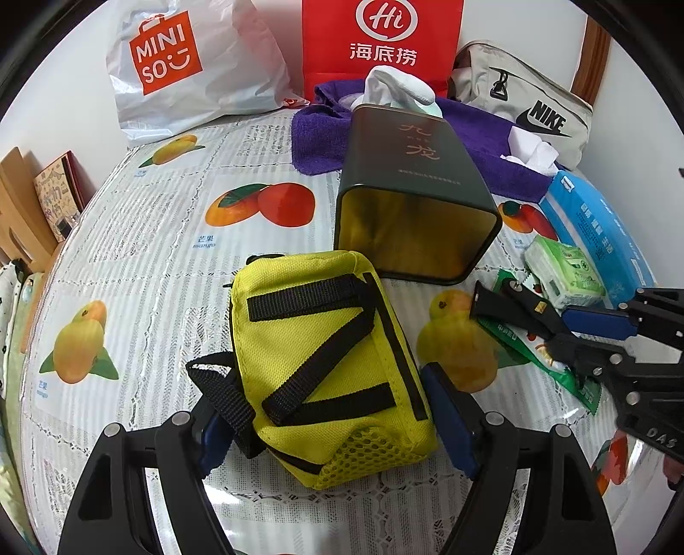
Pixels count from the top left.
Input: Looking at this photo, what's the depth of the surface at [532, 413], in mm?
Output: 109 millimetres
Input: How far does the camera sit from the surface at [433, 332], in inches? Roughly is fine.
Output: 5 inches
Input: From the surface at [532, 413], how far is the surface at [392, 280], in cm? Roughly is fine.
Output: 12 centimetres
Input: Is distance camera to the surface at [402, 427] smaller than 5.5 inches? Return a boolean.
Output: True
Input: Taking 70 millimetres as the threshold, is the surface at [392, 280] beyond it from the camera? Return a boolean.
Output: True
